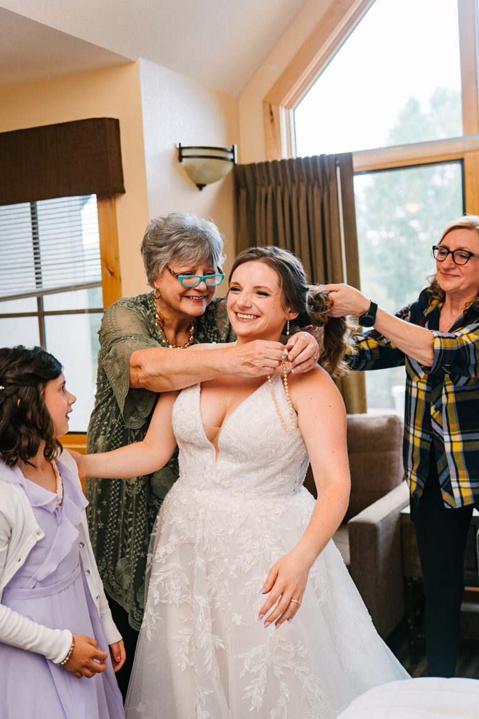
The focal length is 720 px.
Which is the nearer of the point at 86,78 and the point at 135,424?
the point at 135,424

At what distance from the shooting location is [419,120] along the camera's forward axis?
424 cm

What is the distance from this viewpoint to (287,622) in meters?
1.63

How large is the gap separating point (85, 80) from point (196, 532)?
271 centimetres

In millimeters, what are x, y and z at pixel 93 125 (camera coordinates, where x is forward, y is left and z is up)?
(3619, 739, 1183)

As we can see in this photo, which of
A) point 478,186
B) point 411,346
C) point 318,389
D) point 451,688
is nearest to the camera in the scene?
point 451,688

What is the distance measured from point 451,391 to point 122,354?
1133mm

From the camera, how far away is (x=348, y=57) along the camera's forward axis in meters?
4.45

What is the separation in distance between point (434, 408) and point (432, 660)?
0.90 m

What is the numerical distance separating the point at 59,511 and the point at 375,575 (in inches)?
73.1

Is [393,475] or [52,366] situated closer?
[52,366]

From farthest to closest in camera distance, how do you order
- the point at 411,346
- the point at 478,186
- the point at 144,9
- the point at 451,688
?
the point at 478,186 → the point at 144,9 → the point at 411,346 → the point at 451,688

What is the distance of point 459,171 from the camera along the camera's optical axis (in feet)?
13.7

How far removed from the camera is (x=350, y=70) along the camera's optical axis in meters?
4.46

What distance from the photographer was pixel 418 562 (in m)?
3.33

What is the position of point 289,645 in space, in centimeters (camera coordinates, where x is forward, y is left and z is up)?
(165, -11, -66)

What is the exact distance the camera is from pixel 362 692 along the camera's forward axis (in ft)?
5.63

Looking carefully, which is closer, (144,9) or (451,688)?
(451,688)

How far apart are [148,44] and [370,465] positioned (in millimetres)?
2398

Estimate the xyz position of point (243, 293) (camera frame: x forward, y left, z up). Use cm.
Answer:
(180, -1, 17)

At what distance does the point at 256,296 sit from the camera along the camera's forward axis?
1798mm

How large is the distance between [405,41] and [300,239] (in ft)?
4.36

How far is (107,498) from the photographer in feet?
6.93
